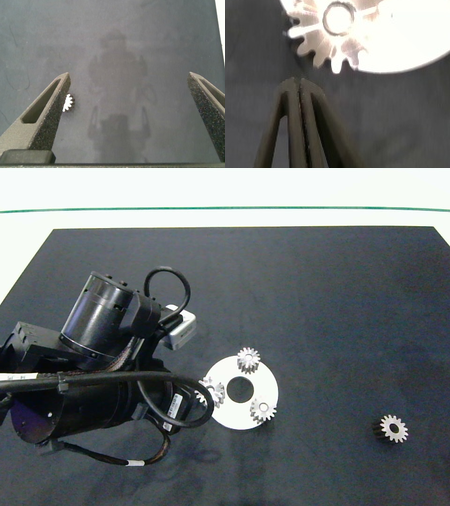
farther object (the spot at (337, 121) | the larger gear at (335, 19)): The larger gear at (335, 19).
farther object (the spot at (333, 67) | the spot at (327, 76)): The spot at (327, 76).
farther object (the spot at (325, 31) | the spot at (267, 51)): The spot at (267, 51).
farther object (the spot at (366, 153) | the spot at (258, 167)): The spot at (366, 153).
